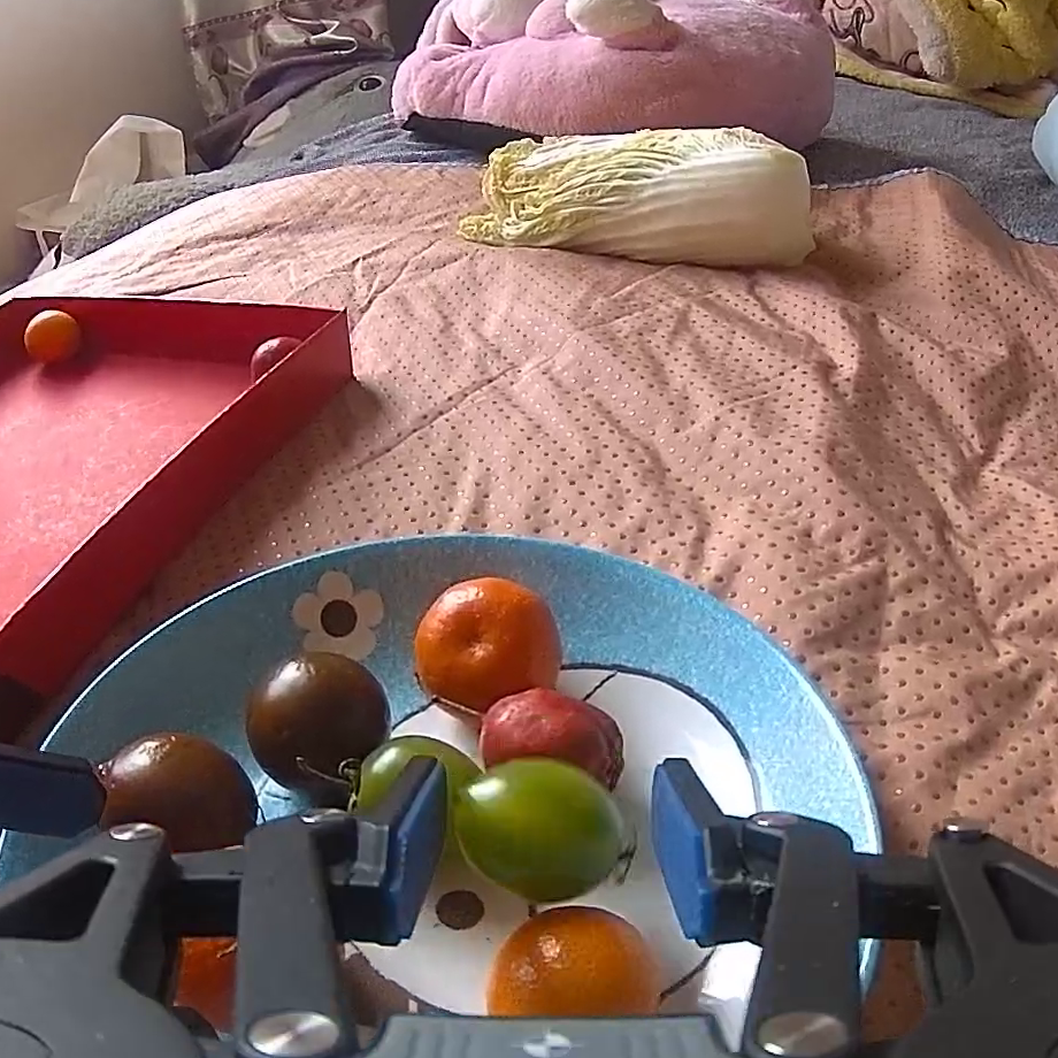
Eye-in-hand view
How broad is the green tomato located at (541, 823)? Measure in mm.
28 mm
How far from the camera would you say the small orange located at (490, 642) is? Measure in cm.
21.6 cm
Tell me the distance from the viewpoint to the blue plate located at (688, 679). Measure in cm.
22.8 cm
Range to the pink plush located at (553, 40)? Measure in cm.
54.3 cm
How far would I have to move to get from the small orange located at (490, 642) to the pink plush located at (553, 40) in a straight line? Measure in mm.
524 mm
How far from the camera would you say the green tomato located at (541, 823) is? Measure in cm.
14.1 cm
